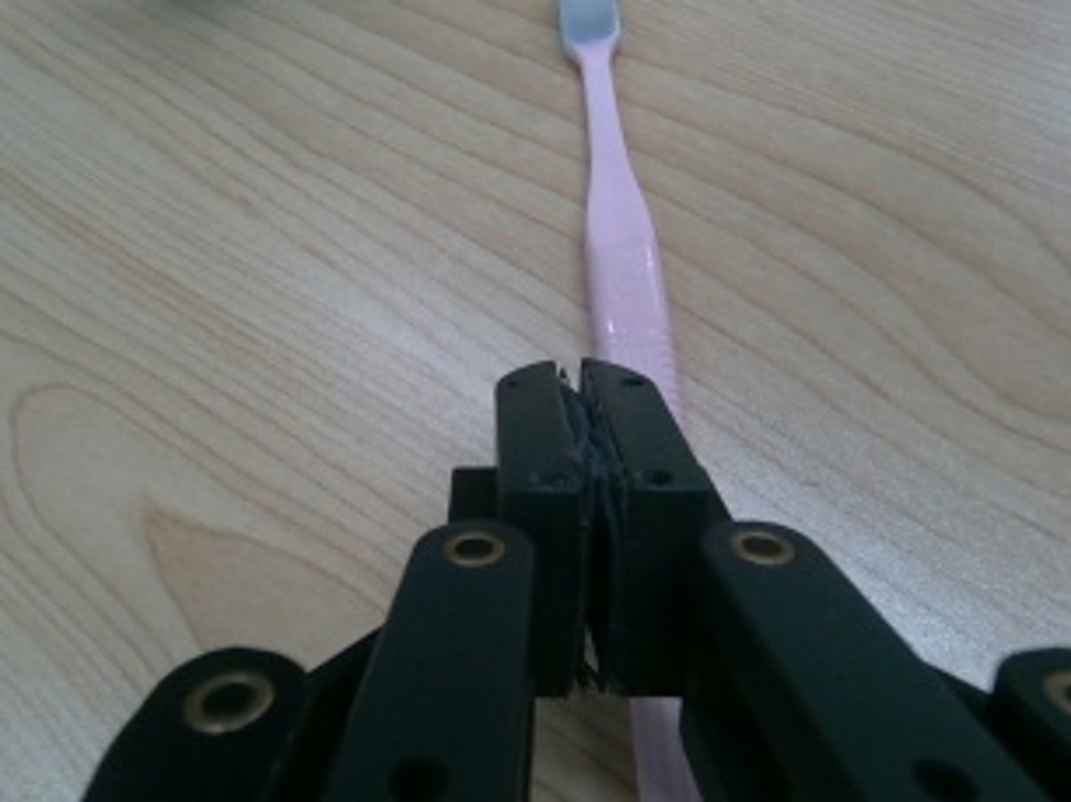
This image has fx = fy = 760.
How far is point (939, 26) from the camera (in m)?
0.153
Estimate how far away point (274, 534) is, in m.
0.125
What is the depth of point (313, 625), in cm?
11.7
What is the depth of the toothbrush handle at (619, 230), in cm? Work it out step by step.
Actual size ≈ 1.2 cm
Opposite edges: (585, 235), (651, 227)
Size in the image = √((651 − 585)² + (235 − 227)²) = 66 px
Distance from the camera = focal length × actual size / size in the image = 760 × 1.2 / 66 = 13.8 cm
